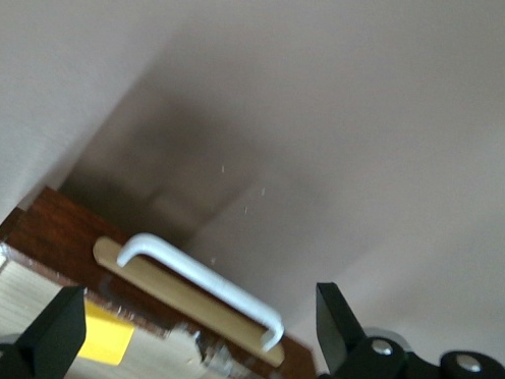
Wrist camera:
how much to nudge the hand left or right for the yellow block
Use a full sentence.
Centering the tool tip on the yellow block calls for a sideways translation of 83 millimeters left.
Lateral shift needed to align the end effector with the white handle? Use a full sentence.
Measured left/right from the fingertips, the white handle sits 52 millimeters left.
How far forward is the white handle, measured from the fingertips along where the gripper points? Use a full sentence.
The axial distance from the jaws to the white handle is 140 millimeters.
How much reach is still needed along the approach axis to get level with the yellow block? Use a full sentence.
The gripper's remaining advance to be level with the yellow block is 144 millimeters.
